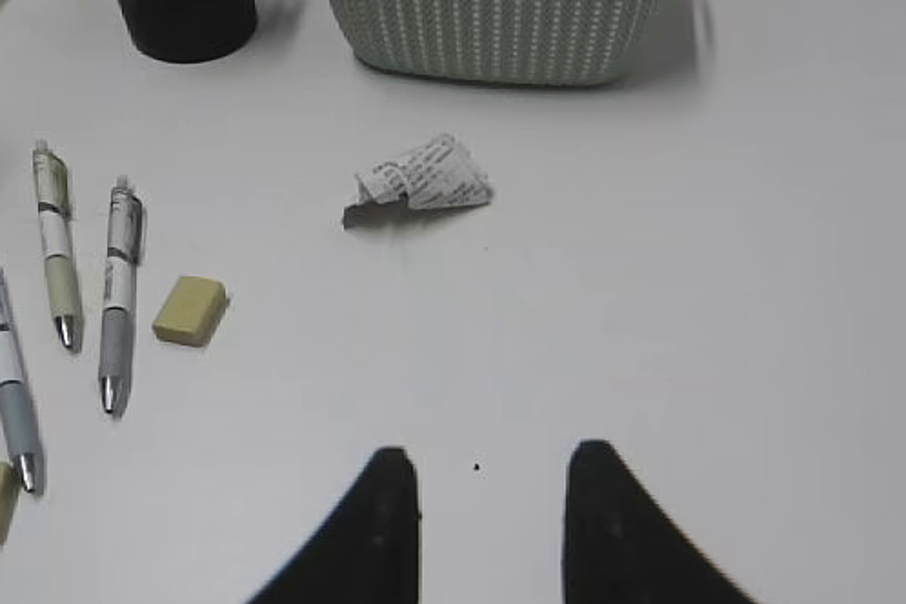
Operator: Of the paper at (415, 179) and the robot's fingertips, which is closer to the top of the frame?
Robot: The paper at (415, 179) is closer to the top edge than the robot's fingertips.
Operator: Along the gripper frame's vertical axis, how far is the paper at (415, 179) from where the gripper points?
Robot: The gripper should go 1.5 inches down.
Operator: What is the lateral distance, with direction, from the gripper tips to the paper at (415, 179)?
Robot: It comes to 1.3 inches left.
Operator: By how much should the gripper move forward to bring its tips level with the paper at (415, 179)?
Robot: 12.8 inches in the pointing direction.
